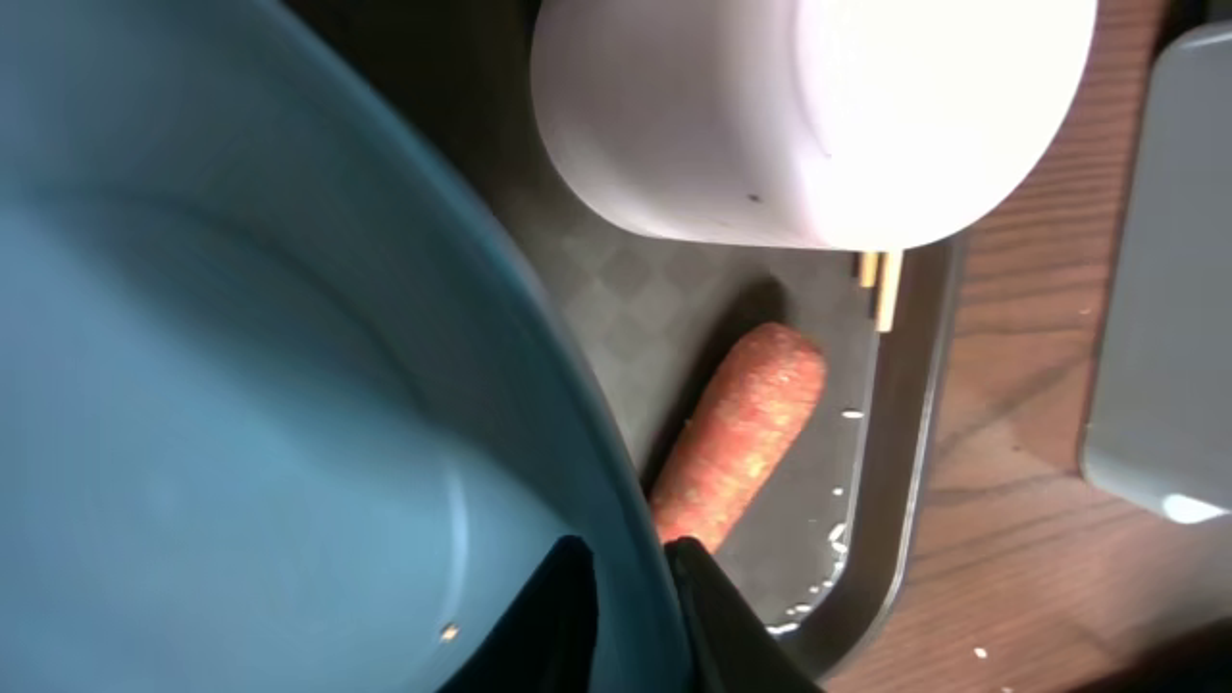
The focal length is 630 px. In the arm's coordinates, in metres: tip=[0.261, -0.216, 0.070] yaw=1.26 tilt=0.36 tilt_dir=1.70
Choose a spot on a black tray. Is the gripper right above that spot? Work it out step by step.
Black tray: at (661, 299)
Spot straight below the gripper: (523, 391)
Offset right in the image ≈ 0.039 m
Offset up in the image ≈ 0.022 m
Image right, in the arm's axes = (cos(yaw), sin(yaw)) = (cos(1.26), sin(1.26)) = (0.306, 0.952)
Image up, in the arm's axes = (-sin(yaw), cos(yaw)) = (-0.952, 0.306)
Move = offset right · image right + offset up · image up = 0.039 · (0.306, 0.952) + 0.022 · (-0.952, 0.306) = (-0.009, 0.044) m
New position = tip + move = (0.261, -0.216) + (-0.009, 0.044) = (0.252, -0.172) m
Distance to move = √((-0.009)² + 0.044²) = 0.045 m
Lined up (within 0.02 m)? 0.045 ≥ 0.02, so no
